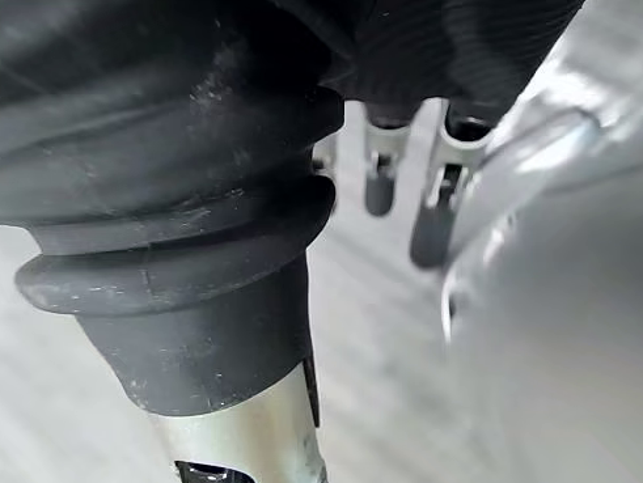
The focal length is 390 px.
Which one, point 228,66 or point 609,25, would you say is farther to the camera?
point 609,25

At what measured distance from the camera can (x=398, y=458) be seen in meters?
0.617

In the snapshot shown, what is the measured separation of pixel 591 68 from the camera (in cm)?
49.6

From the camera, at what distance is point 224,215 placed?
0.063m

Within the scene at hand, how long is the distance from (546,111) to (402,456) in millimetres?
541

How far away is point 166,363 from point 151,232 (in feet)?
0.082

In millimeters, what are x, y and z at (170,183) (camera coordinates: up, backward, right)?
(8, -56, -21)

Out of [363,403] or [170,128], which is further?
[363,403]

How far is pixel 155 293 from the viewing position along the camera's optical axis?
0.061 m

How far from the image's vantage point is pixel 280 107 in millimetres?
61

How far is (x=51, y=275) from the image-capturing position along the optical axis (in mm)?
62

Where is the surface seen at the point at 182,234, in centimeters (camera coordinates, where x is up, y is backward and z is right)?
(0.1, -6.2, -2.2)

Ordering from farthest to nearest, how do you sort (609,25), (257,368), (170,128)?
(609,25)
(257,368)
(170,128)

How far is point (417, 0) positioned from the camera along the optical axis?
79 millimetres

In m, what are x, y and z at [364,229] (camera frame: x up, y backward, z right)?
(0.017, -0.589, 0.064)

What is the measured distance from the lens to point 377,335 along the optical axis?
1.978 ft

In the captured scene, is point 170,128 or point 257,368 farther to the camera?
point 257,368

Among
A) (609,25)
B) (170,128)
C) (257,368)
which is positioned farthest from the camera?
(609,25)

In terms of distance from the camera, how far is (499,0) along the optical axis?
0.277 feet

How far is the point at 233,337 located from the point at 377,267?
528mm

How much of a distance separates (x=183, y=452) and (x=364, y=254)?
1.719 feet

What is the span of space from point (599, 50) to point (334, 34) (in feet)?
1.927
